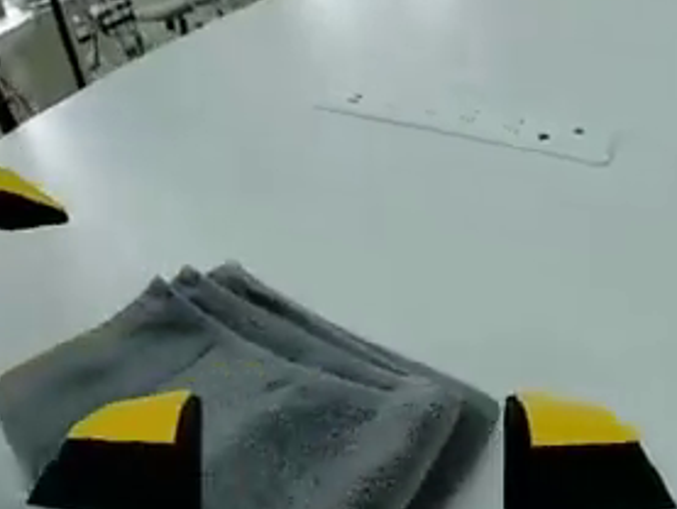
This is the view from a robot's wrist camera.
Looking through the camera, the spot at pixel (106, 441) is about 3.5 in away.
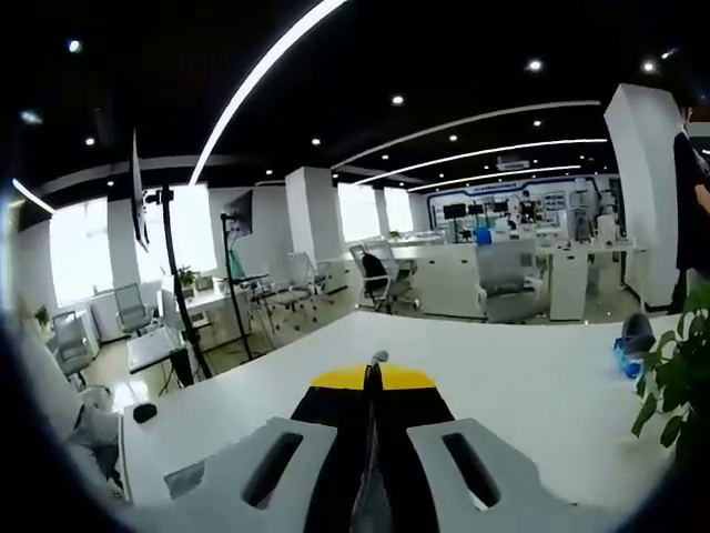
Looking through the camera, the spot at pixel (183, 227) is about 138.8 in away.
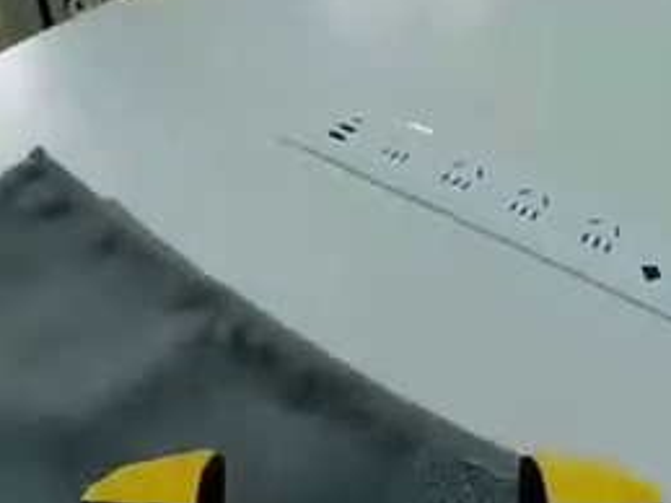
Looking through the camera, the spot at pixel (467, 14) is about 18.7 in away.
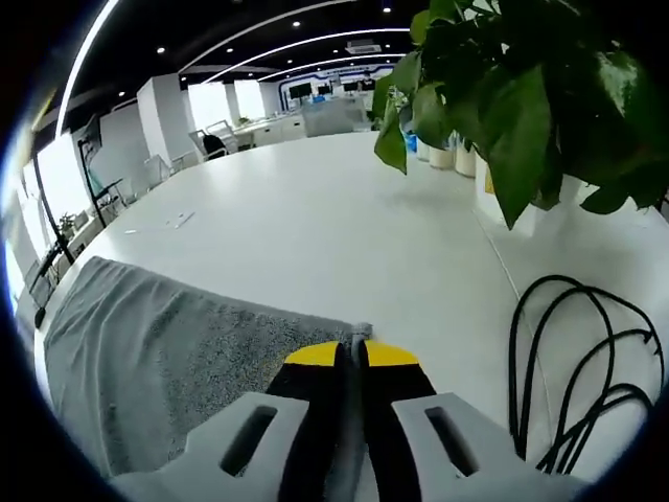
Looking through the camera, the spot at pixel (277, 405) is about 2.2 in away.
